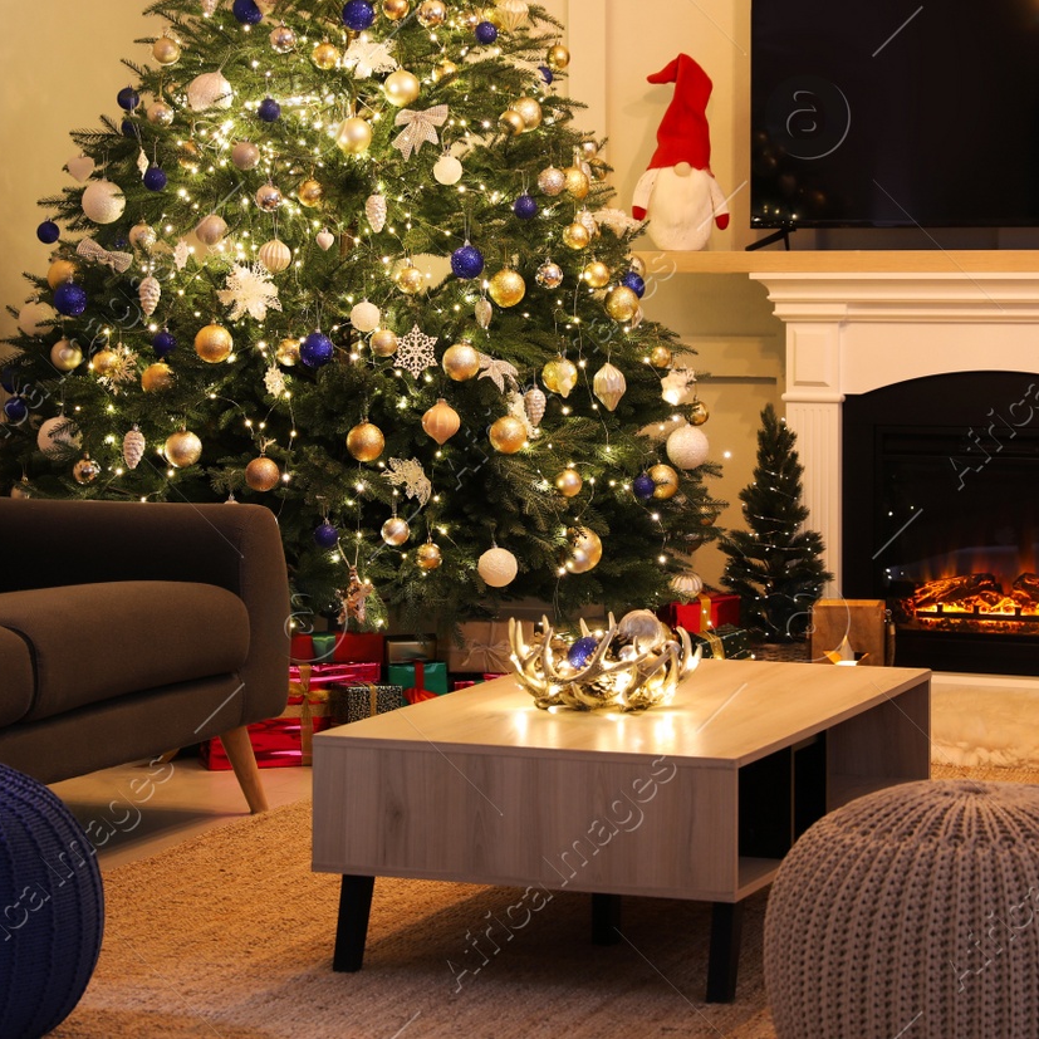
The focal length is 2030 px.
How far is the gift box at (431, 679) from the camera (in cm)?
483.6
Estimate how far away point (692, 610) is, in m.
5.379
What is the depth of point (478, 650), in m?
4.988
